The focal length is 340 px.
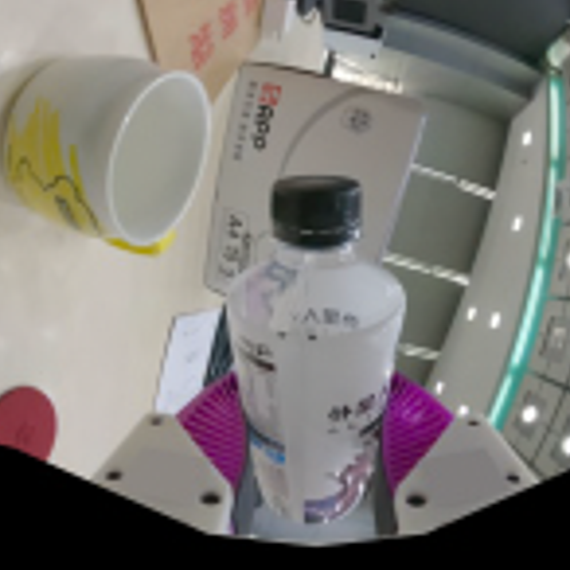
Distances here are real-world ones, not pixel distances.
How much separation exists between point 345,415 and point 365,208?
309mm

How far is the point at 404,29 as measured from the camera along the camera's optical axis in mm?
3143

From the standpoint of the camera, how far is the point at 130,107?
0.10 meters

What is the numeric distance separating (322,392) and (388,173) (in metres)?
0.31

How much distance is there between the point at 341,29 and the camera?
304.4 centimetres

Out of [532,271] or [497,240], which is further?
[497,240]

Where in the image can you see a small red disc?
(21,419)

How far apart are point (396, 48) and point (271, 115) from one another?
4.33 metres

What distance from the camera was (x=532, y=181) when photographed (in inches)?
125.22

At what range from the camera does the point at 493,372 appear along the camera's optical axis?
3253 millimetres

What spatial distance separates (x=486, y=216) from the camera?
4.53 meters

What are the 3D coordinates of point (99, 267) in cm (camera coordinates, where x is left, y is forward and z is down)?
(14.6, 24.0, -0.9)

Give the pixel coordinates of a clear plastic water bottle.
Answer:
[310,329]

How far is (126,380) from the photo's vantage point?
33.2cm

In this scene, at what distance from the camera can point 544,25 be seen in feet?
6.67

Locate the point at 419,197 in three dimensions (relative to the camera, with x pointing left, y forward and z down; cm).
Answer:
(-201.1, 470.6, -128.5)

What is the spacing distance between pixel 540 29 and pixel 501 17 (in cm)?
51.7

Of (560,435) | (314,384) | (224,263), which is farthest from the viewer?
(560,435)

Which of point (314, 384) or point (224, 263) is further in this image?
point (224, 263)
